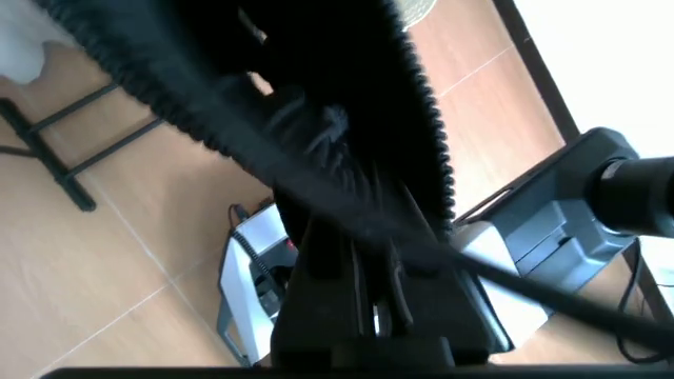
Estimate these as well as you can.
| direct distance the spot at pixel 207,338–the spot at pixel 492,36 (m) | 1.624 |
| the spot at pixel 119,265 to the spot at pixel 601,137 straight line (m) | 1.262 |
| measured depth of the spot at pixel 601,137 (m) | 0.410 |
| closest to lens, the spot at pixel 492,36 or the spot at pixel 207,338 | spot at pixel 207,338 |
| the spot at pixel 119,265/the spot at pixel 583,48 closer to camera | spot at pixel 119,265 |
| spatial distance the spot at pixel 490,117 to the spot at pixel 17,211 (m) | 1.720 |
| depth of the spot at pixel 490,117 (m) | 1.461 |
